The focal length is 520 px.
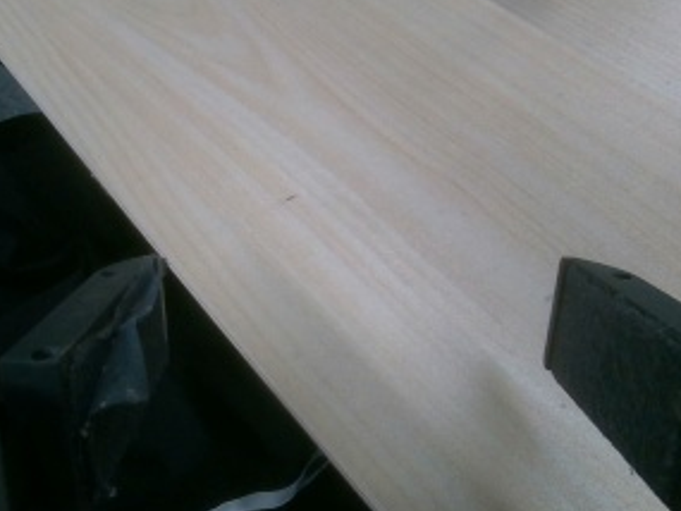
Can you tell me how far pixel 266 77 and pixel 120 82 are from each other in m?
0.05

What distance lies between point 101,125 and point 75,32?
4.8cm

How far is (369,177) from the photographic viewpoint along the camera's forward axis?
150mm

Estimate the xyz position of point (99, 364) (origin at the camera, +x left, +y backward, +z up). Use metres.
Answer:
(0.033, -0.069, -0.015)

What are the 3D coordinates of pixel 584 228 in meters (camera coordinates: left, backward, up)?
(-0.064, -0.141, 0.007)

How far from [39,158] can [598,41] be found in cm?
29.2

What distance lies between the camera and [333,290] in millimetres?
137

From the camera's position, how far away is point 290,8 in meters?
0.18

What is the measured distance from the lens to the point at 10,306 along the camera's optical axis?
24.2 cm

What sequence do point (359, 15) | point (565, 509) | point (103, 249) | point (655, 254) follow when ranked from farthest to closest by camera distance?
1. point (103, 249)
2. point (359, 15)
3. point (655, 254)
4. point (565, 509)

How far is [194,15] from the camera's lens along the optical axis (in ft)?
0.60

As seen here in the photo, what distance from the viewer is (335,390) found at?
127 millimetres

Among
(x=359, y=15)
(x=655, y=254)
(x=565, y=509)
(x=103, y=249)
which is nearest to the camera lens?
(x=565, y=509)

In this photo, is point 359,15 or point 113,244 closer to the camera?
point 359,15

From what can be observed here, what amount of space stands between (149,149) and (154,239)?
3.2 centimetres

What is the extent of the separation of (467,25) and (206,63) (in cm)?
8.8

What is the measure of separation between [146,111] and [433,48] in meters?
0.10

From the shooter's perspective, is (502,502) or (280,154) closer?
(502,502)

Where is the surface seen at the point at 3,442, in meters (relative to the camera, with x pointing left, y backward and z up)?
(0.038, -0.056, -0.021)

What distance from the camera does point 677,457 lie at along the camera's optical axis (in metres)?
0.07

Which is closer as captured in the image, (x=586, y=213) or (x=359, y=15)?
(x=586, y=213)

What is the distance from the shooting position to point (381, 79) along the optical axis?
0.541 ft

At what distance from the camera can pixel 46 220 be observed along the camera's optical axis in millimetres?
278
